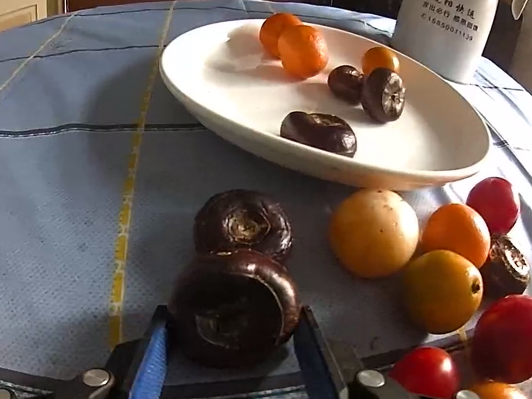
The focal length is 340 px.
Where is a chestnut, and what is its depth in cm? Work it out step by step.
Position in the image: (236, 219)
Edge pixels: (195, 218), (291, 229)
Size in the image = sqrt((291 - 195)^2 + (229 - 218)^2) = 97 px
Real size: about 4.0 cm
Distance from the camera = focal length * real size / size in the image = 340 * 4.0 / 97 = 14.0 cm
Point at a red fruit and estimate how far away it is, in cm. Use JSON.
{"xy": [493, 197], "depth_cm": 15.6}
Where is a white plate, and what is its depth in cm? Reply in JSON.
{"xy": [217, 69], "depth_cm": 25.7}
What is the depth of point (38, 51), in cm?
30.8
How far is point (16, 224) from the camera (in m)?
0.153
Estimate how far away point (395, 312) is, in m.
0.137
